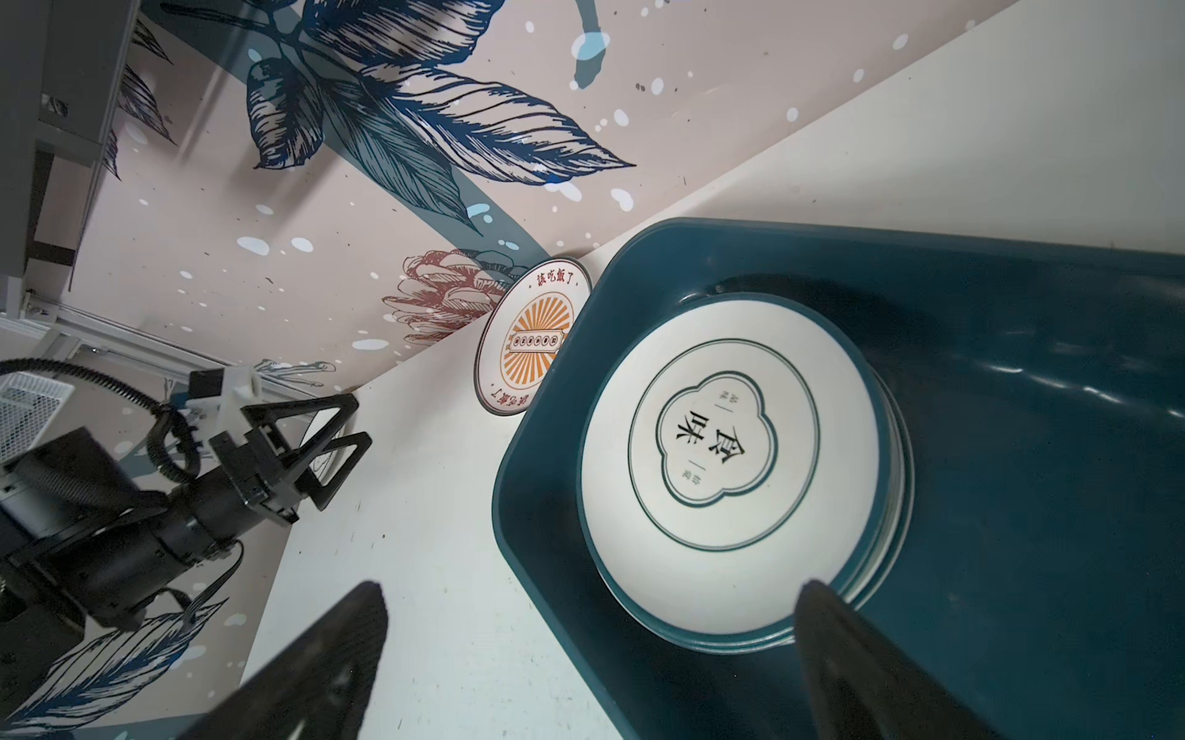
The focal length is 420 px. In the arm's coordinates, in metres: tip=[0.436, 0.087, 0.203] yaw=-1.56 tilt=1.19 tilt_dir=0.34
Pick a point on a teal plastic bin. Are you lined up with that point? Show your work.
Teal plastic bin: at (1026, 384)
Spot straight below the gripper: (779, 631)
Gap right in the picture ≈ 0.125 m
Gap up in the picture ≈ 0.090 m
Picture right, in the arm's axes = (cos(yaw), sin(yaw)) = (cos(-1.56), sin(-1.56)) = (0.011, -1.000)
Picture up, in the arm's axes = (-sin(yaw), cos(yaw)) = (1.000, 0.011)
Move = gap right × picture right + gap up × picture up = 0.125 × (0.011, -1.000) + 0.090 × (1.000, 0.011) = (0.091, -0.124) m
Target = tip + move = (0.436, 0.087) + (0.091, -0.124) = (0.527, -0.037) m
Distance to move = √(0.091² + (-0.124)²) = 0.154 m
Lined up (within 0.02 m)? 0.154 ≥ 0.02, so no
